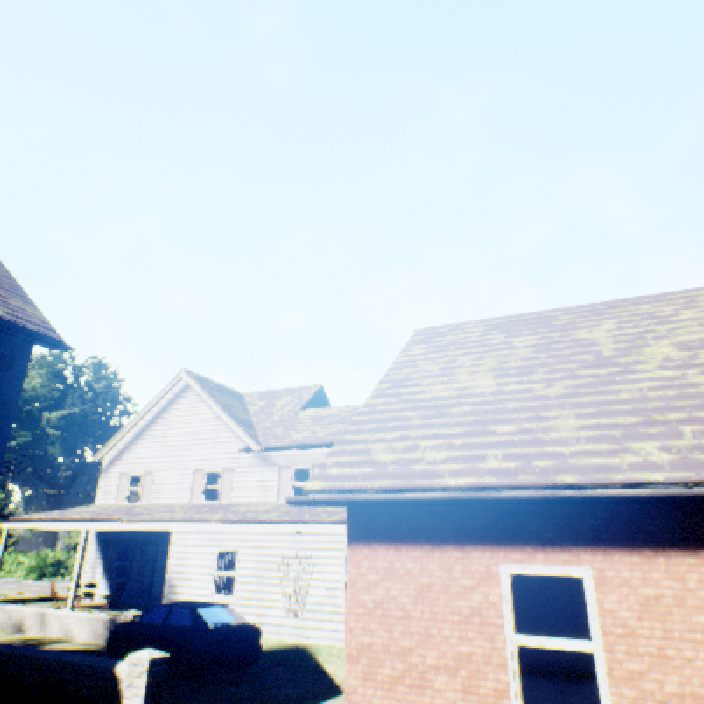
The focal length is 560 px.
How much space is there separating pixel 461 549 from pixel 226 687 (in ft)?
31.7

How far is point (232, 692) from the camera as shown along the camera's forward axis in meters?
13.7

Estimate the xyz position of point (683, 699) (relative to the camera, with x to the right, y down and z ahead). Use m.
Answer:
(3.34, 3.48, 6.18)

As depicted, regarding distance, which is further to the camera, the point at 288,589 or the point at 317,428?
the point at 317,428

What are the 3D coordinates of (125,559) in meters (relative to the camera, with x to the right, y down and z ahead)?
(-11.41, 10.28, 28.92)

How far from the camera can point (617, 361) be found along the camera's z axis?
9.67 metres

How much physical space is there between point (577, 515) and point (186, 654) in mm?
12075

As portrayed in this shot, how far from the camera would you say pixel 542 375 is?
32.6 feet

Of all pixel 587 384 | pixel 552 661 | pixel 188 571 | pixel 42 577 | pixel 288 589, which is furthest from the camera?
pixel 42 577

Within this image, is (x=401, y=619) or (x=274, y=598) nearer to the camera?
(x=401, y=619)

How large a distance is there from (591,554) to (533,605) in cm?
1034

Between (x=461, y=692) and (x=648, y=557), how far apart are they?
267 centimetres

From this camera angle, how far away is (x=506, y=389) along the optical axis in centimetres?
976

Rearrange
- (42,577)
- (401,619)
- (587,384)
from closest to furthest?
(401,619) < (587,384) < (42,577)

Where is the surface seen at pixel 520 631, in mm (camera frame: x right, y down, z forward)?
(4476, 7353, 15952)

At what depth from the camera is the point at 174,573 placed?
21.1m

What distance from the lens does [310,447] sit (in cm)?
2558

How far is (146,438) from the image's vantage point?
1197 inches

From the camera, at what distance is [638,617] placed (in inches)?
257

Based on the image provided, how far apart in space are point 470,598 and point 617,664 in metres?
1.64

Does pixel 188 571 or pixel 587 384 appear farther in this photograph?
pixel 188 571

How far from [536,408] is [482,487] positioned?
207 cm

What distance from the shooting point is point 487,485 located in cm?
734
